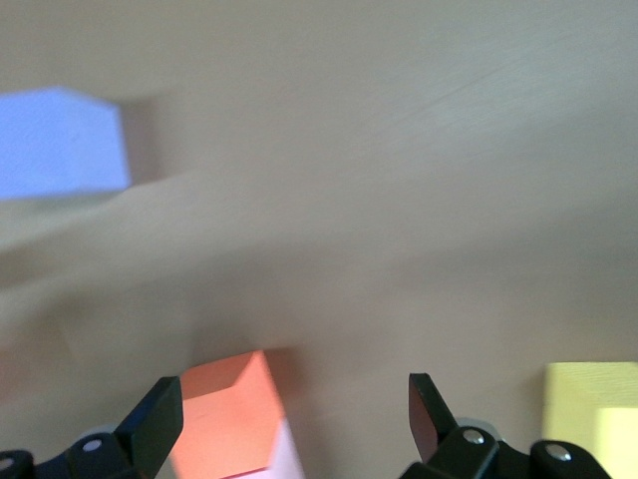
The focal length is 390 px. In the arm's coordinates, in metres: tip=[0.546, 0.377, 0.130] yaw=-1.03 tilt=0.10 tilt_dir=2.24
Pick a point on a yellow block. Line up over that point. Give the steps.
Yellow block: pixel (590, 413)
Spot straight below the gripper: (322, 297)
Gap right in the image ≈ 0.176 m
Gap up in the image ≈ -0.065 m
Image right, in the arm's axes = (cos(yaw), sin(yaw)) = (cos(-1.03), sin(-1.03)) = (0.515, -0.857)
Image up, in the arm's axes = (-sin(yaw), cos(yaw)) = (0.857, 0.515)
Move = gap right × image right + gap up × image up = 0.176 × (0.515, -0.857) + (-0.065) × (0.857, 0.515) = (0.035, -0.184) m
New position = tip + move = (0.546, 0.377) + (0.035, -0.184) = (0.581, 0.193) m
Distance to move = √(0.035² + (-0.184)²) = 0.187 m
Lined up already (within 0.02 m)? 0.187 ≥ 0.02, so no
